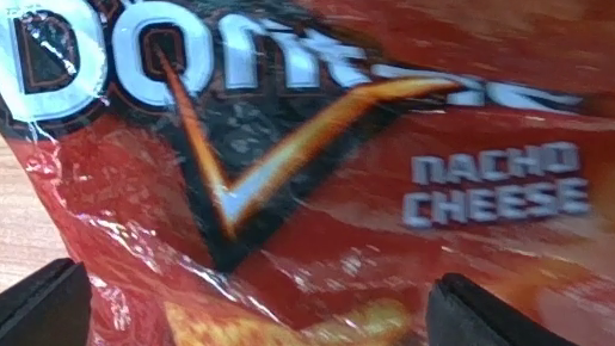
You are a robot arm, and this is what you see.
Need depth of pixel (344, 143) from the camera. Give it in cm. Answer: 15.8 cm
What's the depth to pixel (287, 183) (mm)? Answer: 163 mm
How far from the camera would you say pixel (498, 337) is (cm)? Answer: 10.7 cm
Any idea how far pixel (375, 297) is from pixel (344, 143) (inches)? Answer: 1.4 in
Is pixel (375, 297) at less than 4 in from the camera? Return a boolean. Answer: false
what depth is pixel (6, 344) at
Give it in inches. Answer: 4.0 in
